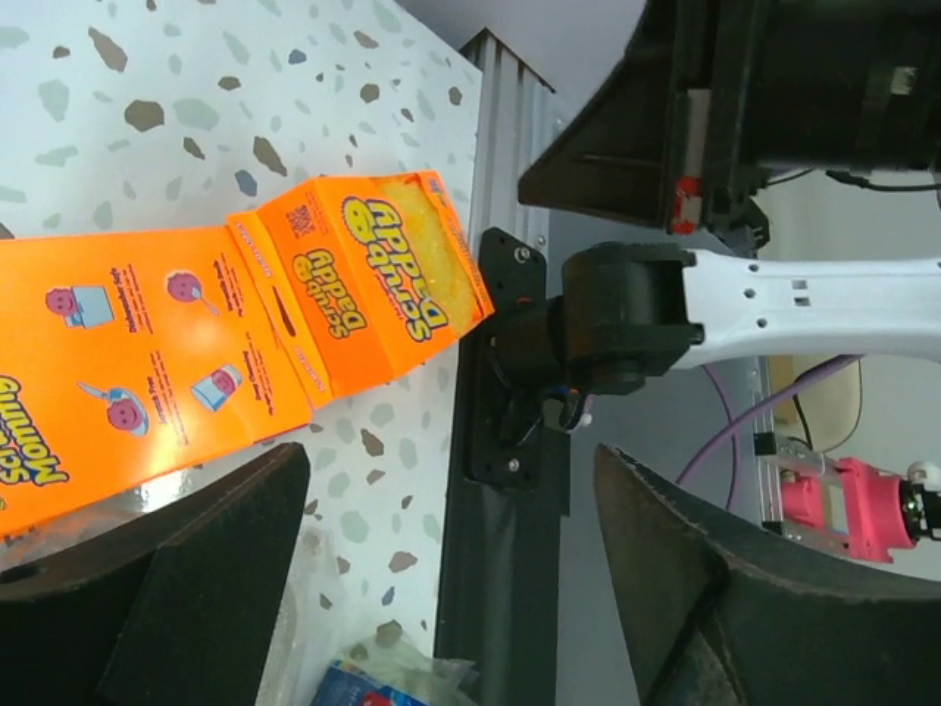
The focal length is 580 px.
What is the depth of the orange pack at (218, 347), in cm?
25.9
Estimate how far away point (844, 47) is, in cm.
17.1
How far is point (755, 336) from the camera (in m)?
0.33
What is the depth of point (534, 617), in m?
0.41
